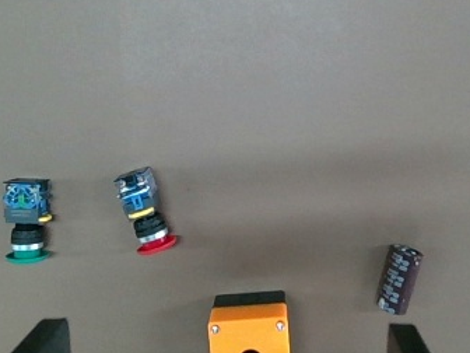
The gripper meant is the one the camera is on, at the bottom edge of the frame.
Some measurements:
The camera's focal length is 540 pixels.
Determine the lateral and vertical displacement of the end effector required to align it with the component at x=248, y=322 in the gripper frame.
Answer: 5 millimeters left, then 140 millimeters down
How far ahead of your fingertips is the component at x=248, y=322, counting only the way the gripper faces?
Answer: 305 millimeters
